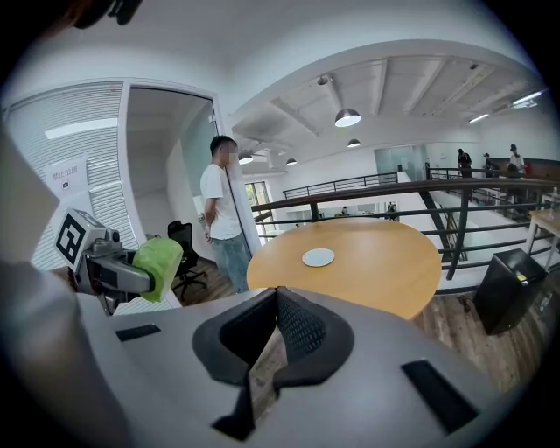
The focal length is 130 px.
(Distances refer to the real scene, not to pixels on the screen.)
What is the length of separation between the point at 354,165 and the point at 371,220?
21.299ft

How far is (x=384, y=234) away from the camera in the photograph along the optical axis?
0.648m

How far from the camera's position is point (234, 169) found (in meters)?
1.412

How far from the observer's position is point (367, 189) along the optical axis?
37.77 inches

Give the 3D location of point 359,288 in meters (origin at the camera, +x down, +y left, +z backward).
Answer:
(0.236, -0.274, -0.380)

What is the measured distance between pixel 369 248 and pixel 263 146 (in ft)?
15.774

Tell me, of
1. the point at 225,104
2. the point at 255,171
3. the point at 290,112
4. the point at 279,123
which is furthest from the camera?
the point at 255,171

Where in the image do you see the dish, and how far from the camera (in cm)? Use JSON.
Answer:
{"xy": [319, 258], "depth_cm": 61.3}

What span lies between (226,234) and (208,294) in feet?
3.938

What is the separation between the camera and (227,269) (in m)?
1.253

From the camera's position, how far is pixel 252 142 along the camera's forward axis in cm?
495.6

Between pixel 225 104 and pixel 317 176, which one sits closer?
pixel 225 104

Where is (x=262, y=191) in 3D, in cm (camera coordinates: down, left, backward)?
(-151.3, 91.5, -687.7)

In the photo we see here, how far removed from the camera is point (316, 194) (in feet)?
4.070

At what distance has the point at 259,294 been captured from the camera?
0.095 m

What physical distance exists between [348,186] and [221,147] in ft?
22.191

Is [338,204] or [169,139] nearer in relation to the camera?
[169,139]

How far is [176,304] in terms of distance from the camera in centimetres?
68.6
